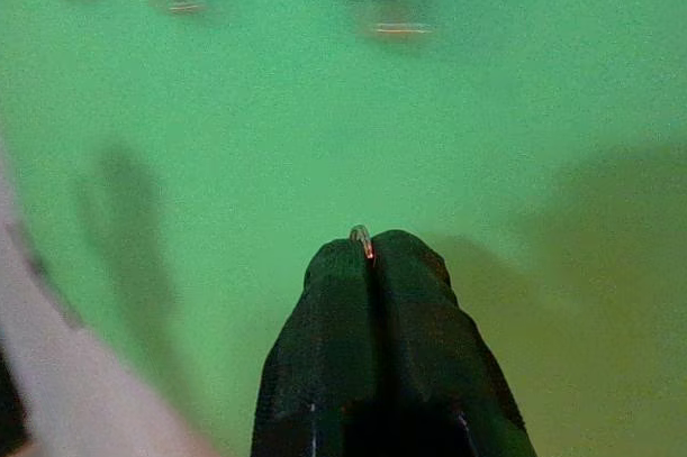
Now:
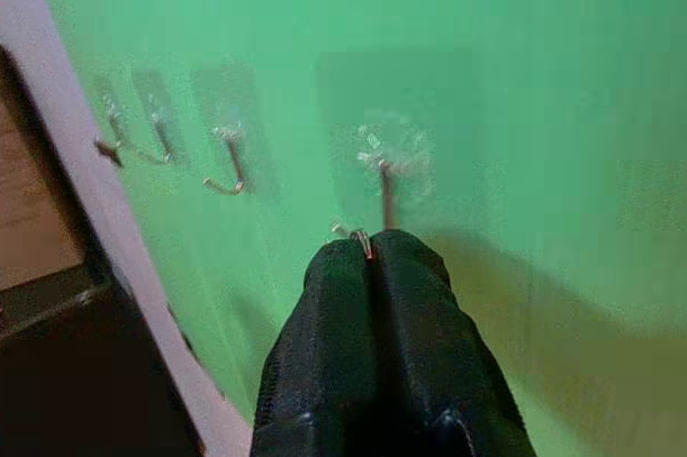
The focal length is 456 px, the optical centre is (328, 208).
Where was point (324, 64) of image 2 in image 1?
out of view
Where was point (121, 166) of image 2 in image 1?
out of view
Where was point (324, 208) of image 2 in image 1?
[308, 17]
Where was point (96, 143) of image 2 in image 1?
out of view
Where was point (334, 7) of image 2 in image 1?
out of view
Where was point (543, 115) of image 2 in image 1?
out of view
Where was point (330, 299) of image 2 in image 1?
on the gripper
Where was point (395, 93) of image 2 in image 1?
out of view
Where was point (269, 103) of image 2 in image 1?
out of view
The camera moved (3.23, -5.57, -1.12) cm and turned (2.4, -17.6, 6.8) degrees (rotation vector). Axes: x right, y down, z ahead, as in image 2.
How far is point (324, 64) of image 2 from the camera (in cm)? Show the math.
Match in image 1: out of view, so can't triangulate
Depth by eye ≈ 12.2 cm
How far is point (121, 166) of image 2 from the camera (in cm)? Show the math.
Match in image 1: out of view, so can't triangulate
Depth by eye ≈ 40.0 cm
